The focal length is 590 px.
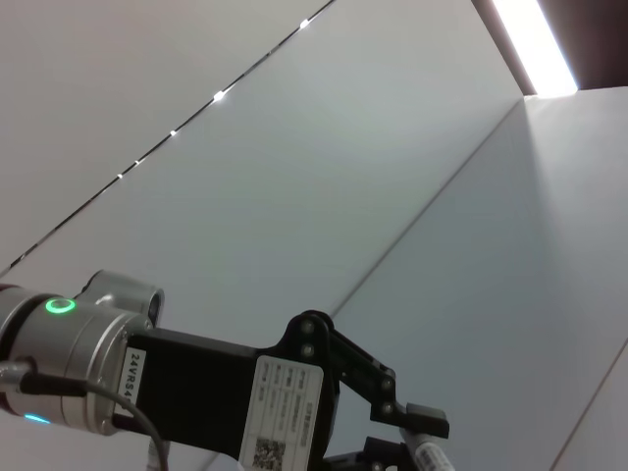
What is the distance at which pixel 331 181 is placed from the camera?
2.984 feet

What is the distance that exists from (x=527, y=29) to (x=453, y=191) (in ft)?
7.799

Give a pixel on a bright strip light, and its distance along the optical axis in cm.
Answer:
(535, 44), 307.4 cm

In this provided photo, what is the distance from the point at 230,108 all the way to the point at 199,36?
97 millimetres

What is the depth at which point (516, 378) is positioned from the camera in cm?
66.1

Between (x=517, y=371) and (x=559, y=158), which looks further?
(x=559, y=158)

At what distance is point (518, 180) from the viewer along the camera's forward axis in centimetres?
95.3

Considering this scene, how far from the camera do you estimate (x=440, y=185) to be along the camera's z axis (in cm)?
104.3

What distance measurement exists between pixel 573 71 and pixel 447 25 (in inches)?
95.25

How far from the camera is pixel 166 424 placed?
29.3cm

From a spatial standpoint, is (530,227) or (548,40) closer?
(530,227)

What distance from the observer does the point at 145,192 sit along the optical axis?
0.750 meters

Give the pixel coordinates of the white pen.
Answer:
[429, 457]

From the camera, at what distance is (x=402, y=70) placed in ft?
3.188

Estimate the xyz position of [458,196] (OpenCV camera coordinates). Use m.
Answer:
(0.234, -0.068, 1.007)

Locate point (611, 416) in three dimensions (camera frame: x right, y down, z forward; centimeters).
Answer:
(27.5, 17.0, 56.7)

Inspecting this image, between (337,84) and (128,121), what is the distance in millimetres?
323

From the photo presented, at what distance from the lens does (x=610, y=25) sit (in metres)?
2.917

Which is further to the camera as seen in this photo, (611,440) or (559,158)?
(559,158)
